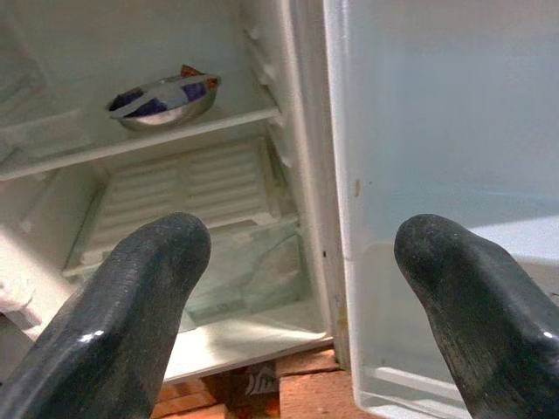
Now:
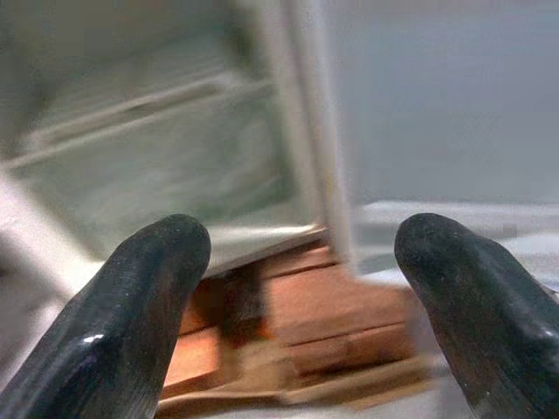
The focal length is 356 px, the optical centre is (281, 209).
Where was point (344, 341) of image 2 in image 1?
out of view
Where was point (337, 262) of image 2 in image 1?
[341, 369]
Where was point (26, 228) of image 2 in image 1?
hidden
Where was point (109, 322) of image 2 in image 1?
on the gripper
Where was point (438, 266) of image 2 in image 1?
on the gripper
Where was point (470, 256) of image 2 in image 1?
on the gripper
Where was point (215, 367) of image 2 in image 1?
out of view
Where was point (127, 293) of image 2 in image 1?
on the gripper
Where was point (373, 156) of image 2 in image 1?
[371, 338]
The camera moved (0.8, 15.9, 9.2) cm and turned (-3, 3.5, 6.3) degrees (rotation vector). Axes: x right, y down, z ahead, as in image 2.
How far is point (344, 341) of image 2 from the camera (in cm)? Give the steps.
In image 1: out of view, so can't triangulate
Depth by eye ≈ 54.4 cm
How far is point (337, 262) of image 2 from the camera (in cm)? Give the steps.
In image 1: (341, 369)
Lens distortion: small
With the camera's turn undone = (341, 369) rotated by (3, -3.5, -6.3) degrees = (333, 340)
Parallax in y = 340 − 262 = 78 px
Pixels from centre = 340 − 209 = 131 px
Depth = (focal length × move down − pixels from centre × move ahead) / parallax = (356 × 15.9 − 131 × 9.2) / 78 = (5660.4 − 1205.2) / 78 = 4455.2 / 78 = 57.1 cm
